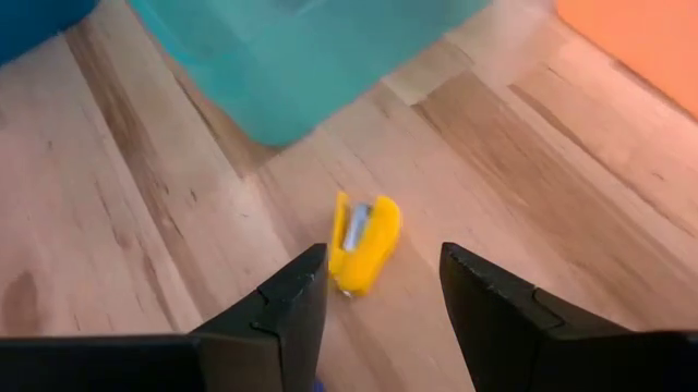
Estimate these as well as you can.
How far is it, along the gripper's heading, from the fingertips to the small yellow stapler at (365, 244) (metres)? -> 0.025
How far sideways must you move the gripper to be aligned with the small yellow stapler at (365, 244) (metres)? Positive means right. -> -0.006
